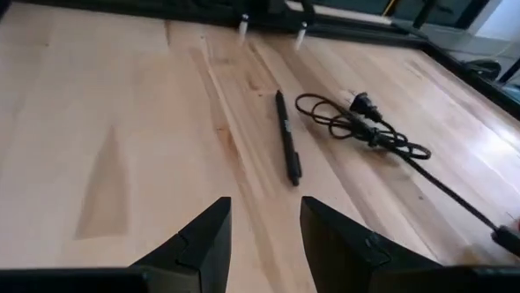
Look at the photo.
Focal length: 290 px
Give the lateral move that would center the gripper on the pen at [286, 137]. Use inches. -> Right 1.3 in.
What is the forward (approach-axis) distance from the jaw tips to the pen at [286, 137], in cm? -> ~17.5 cm.
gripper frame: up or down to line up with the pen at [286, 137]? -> Down.
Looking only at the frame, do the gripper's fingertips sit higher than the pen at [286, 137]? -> No.
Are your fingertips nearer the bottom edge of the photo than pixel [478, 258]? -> No.
